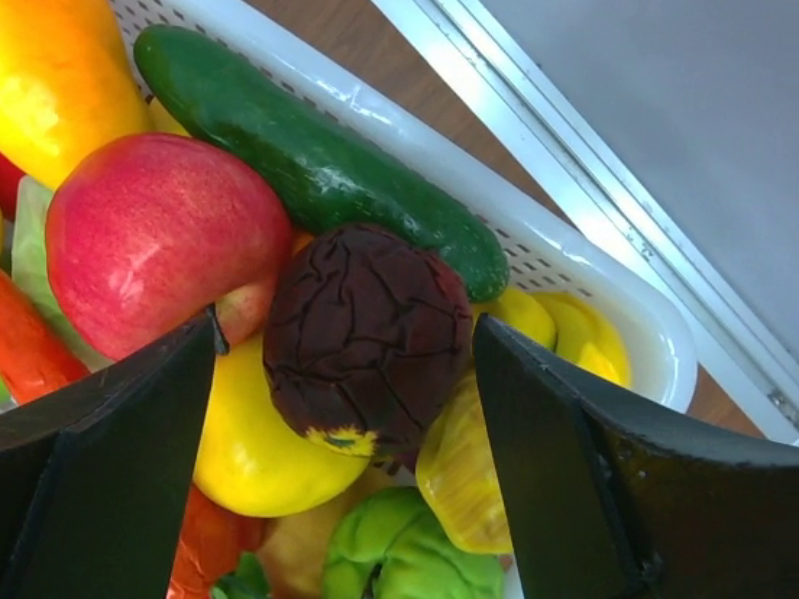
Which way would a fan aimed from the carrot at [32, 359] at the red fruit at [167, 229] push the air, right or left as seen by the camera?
right
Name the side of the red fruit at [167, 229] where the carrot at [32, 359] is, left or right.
left
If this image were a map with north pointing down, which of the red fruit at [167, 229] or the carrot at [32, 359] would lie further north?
the carrot
